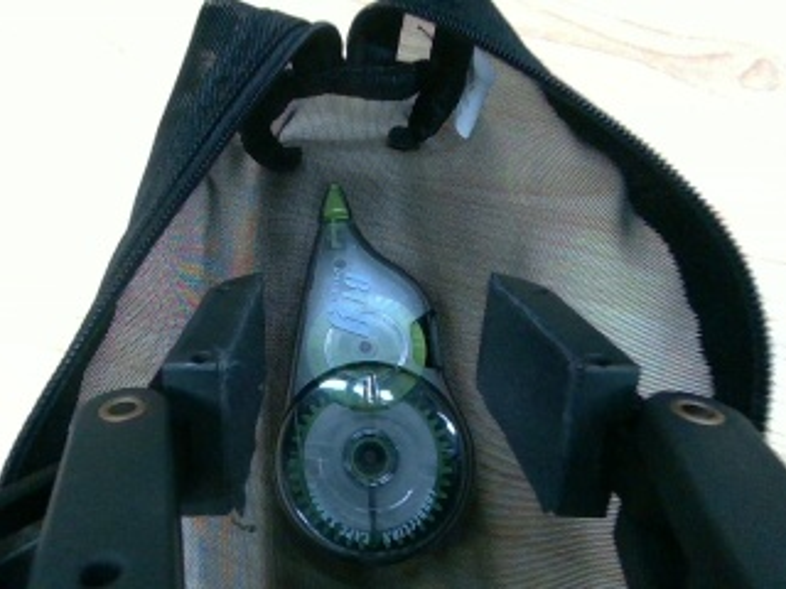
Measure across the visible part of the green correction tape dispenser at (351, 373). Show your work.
True size ≈ 3.5 cm
Opposite edges: (295, 364), (448, 390)
Size in the image = sqrt((448 - 295)^2 + (390 - 364)^2) = 155 px
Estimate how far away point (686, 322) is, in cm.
15.2
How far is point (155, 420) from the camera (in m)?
0.065
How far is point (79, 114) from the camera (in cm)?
18.6
